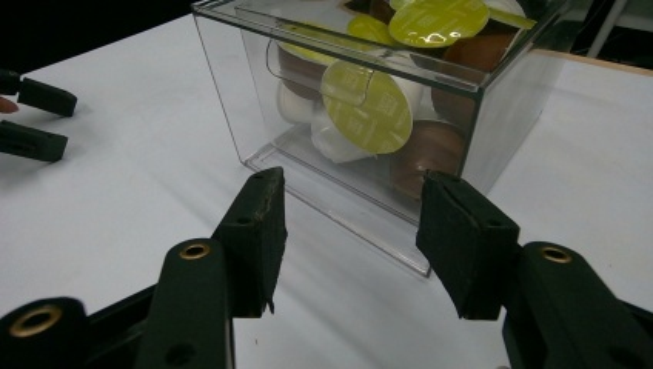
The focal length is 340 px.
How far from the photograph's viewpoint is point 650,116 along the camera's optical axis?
263 millimetres

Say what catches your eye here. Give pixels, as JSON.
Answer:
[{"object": "box", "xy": [270, 99]}]

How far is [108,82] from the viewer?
362 mm

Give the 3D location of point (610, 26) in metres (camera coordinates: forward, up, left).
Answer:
(1.371, 0.649, -1.173)

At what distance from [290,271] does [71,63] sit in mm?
409

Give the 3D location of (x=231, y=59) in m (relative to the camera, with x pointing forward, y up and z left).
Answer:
(0.189, 0.071, 0.053)

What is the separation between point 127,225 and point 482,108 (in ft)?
0.716

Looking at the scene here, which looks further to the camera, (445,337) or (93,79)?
(93,79)

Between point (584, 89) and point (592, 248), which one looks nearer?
point (592, 248)

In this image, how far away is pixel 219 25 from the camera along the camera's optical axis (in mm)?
173

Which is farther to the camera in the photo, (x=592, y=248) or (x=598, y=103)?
(x=598, y=103)

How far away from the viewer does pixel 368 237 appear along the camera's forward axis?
0.654ft

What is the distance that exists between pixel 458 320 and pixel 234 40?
0.602 ft

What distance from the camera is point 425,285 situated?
0.578ft

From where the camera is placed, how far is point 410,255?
189 mm

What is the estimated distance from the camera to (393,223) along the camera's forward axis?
8.09 inches

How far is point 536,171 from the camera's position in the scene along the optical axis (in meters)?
0.229

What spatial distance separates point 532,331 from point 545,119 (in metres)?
0.259
